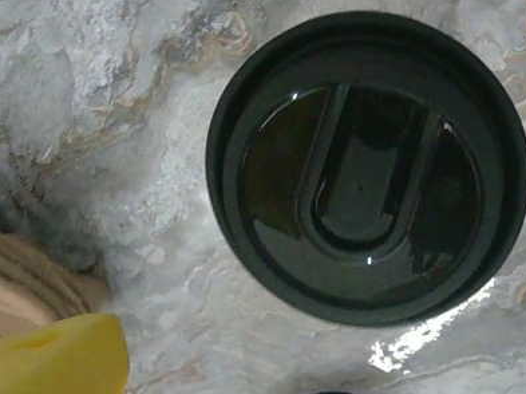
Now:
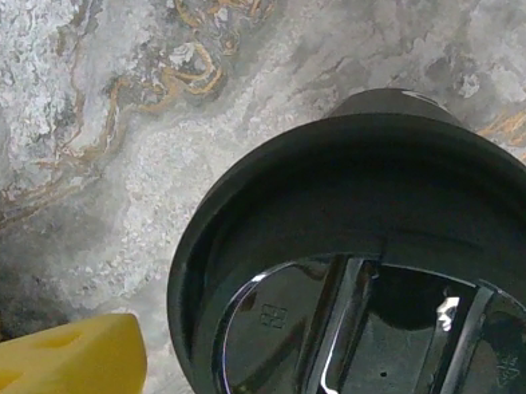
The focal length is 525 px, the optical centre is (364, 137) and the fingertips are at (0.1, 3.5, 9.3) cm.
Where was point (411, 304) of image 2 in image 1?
[383, 129]
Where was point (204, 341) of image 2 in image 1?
[233, 154]
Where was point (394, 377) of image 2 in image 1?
[368, 190]
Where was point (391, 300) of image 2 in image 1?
[368, 124]
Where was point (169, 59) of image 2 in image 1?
[211, 25]
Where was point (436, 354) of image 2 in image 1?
[400, 172]
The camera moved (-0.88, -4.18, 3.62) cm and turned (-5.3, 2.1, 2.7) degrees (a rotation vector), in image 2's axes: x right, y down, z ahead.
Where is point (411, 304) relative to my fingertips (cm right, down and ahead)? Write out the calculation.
Same point in image 1: (383, 129)
Lens distortion: small
Corrected for the turn = (383, 129) rotated by (5.3, -2.1, -2.7) degrees = (362, 80)
Shift in y = 80 − 304 = -224 px
Pixels from centre = 80 − 137 = -57 px
Depth = (focal length × move down − pixels from centre × move ahead) ÷ shift = (525 × (-4.18) − (-57) × 3.62) ÷ (-224) = (-2194.5 − (-206.34)) ÷ (-224) = -1988.16 ÷ (-224) = 8.9 cm
Right of the camera = (x − centre x) × depth ÷ focal length = (411 − 364) × 8.9 ÷ 525 = 0.8 cm
Down from the camera = (y − centre y) × depth ÷ focal length = (304 − 137) × 8.9 ÷ 525 = 2.8 cm
Offset = (right, down, depth) − fingertips = (0.8, 2.8, 8.9) − (0.1, 3.5, 9.3) = (0.7, -0.7, -0.4) cm
Between the fingers? yes
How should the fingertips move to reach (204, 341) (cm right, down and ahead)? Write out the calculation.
Same point in image 1: (233, 154)
Lens distortion: small
Corrected for the turn = (233, 154) rotated by (5.3, -2.1, -2.7) degrees = (212, 112)
Shift in y = 112 − 341 = -229 px
Pixels from centre = 112 − 137 = -25 px
Depth = (focal length × move down − pixels from centre × move ahead) ÷ shift = (525 × (-4.18) − (-25) × 3.62) ÷ (-229) = (-2194.5 − (-90.5)) ÷ (-229) = -2104 ÷ (-229) = 9.2 cm
Right of the camera = (x − centre x) × depth ÷ focal length = (204 − 364) × 9.2 ÷ 525 = -2.8 cm
Down from the camera = (y − centre y) × depth ÷ focal length = (341 − 137) × 9.2 ÷ 525 = 3.6 cm
Offset = (right, down, depth) − fingertips = (-2.8, 3.6, 9.2) − (0.1, 3.5, 9.3) = (-2.9, 0.1, -0.1) cm
Between the fingers? maybe
